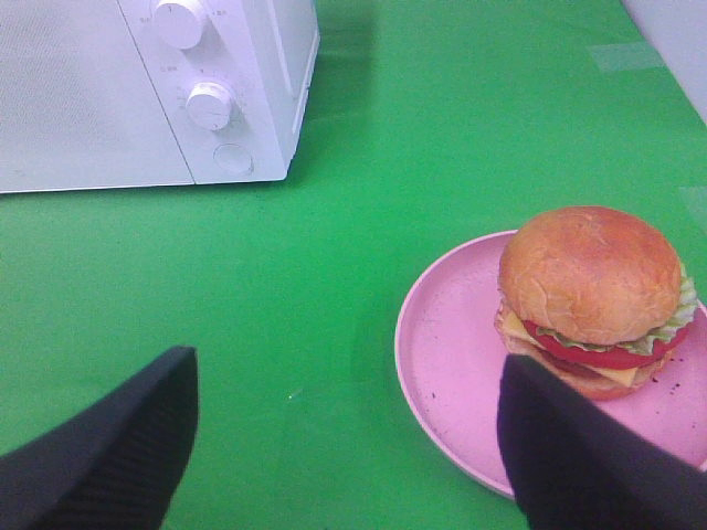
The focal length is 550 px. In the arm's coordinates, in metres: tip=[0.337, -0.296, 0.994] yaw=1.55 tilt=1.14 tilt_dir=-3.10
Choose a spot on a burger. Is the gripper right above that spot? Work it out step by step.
Burger: pixel (600, 303)
Going straight down, the gripper lands: below the image
Offset right in the image ≈ 0.112 m
Offset up in the image ≈ 0.127 m
Image right, in the arm's axes = (cos(yaw), sin(yaw)) = (cos(1.55), sin(1.55)) = (0.021, 1.000)
Image up, in the arm's axes = (-sin(yaw), cos(yaw)) = (-1.000, 0.021)
Move = offset right × image right + offset up × image up = 0.112 × (0.021, 1.000) + 0.127 × (-1.000, 0.021) = (-0.125, 0.115) m
Goal = tip + move = (0.337, -0.296) + (-0.125, 0.115) = (0.212, -0.181) m
Distance to move = √((-0.125)² + 0.115²) = 0.170 m
Lined up (within 0.02 m)? 0.170 ≥ 0.02, so no
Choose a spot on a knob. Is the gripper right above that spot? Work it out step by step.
Knob: pixel (178, 19)
Going straight down, the gripper lands: below the image
Offset right in the image ≈ -0.131 m
Offset up in the image ≈ 0.341 m
Image right, in the arm's axes = (cos(yaw), sin(yaw)) = (cos(1.55), sin(1.55)) = (0.021, 1.000)
Image up, in the arm's axes = (-sin(yaw), cos(yaw)) = (-1.000, 0.021)
Move = offset right × image right + offset up × image up = -0.131 × (0.021, 1.000) + 0.341 × (-1.000, 0.021) = (-0.344, -0.124) m
Goal = tip + move = (0.337, -0.296) + (-0.344, -0.124) = (-0.007, -0.420) m
Distance to move = √((-0.344)² + (-0.124)²) = 0.366 m
Lined up (within 0.02 m)? 0.366 ≥ 0.02, so no
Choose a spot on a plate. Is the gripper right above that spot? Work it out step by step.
Plate: pixel (450, 352)
Going straight down, the gripper lands: below the image
Offset right in the image ≈ 0.041 m
Offset up in the image ≈ 0.165 m
Image right, in the arm's axes = (cos(yaw), sin(yaw)) = (cos(1.55), sin(1.55)) = (0.021, 1.000)
Image up, in the arm's axes = (-sin(yaw), cos(yaw)) = (-1.000, 0.021)
Move = offset right × image right + offset up × image up = 0.041 × (0.021, 1.000) + 0.165 × (-1.000, 0.021) = (-0.164, 0.044) m
Goal = tip + move = (0.337, -0.296) + (-0.164, 0.044) = (0.173, -0.252) m
Distance to move = √((-0.164)² + 0.044²) = 0.170 m
Lined up (within 0.02 m)? 0.170 ≥ 0.02, so no
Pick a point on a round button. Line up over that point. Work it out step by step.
Round button: pixel (232, 157)
Going straight down, the gripper lands: below the image
Offset right in the image ≈ -0.132 m
Offset up in the image ≈ 0.360 m
Image right, in the arm's axes = (cos(yaw), sin(yaw)) = (cos(1.55), sin(1.55)) = (0.021, 1.000)
Image up, in the arm's axes = (-sin(yaw), cos(yaw)) = (-1.000, 0.021)
Move = offset right × image right + offset up × image up = -0.132 × (0.021, 1.000) + 0.360 × (-1.000, 0.021) = (-0.363, -0.124) m
Goal = tip + move = (0.337, -0.296) + (-0.363, -0.124) = (-0.026, -0.420) m
Distance to move = √((-0.363)² + (-0.124)²) = 0.384 m
Lined up to begin with (within 0.02 m)? 0.384 ≥ 0.02, so no
